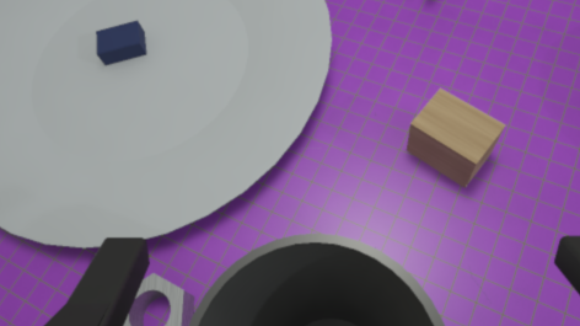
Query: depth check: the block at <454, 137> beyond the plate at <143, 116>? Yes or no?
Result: No.
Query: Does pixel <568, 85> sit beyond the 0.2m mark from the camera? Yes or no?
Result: Yes.
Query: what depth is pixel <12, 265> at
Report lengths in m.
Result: 0.271m.
